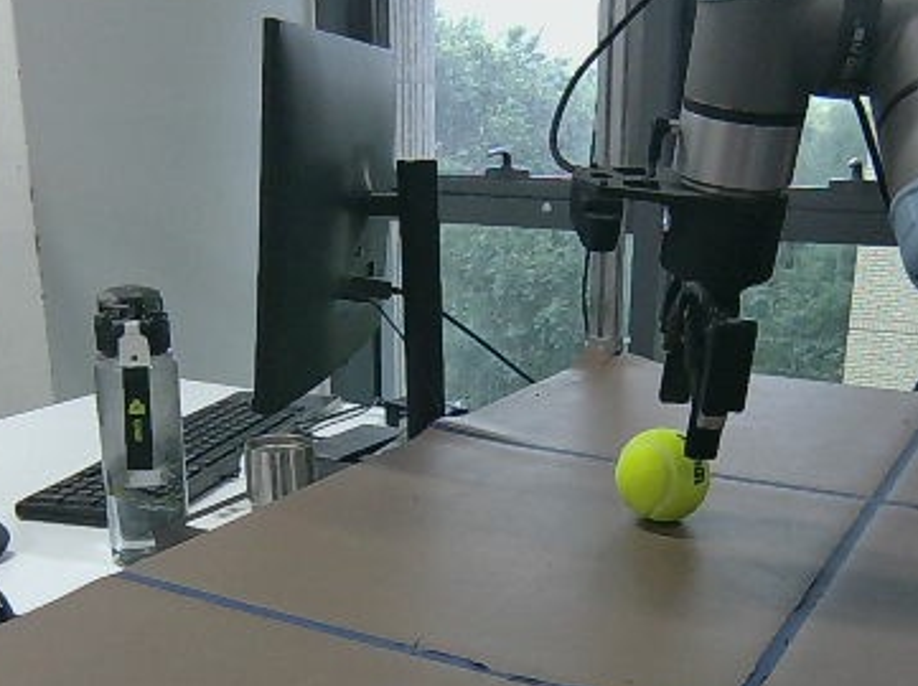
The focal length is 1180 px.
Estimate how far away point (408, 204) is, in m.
1.205
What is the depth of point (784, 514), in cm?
88.9
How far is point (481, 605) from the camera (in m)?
0.717
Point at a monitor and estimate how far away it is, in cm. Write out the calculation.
Location: (329, 85)
Edges: (322, 381), (331, 33)
Size in pixels = sqrt((331 - 322)^2 + (381 - 33)^2) = 348 px
Actual size ≈ 31.5 cm
Distance from the camera = focal length * actual size / size in pixels = 1180 * 31.5 / 348 = 106.8 cm
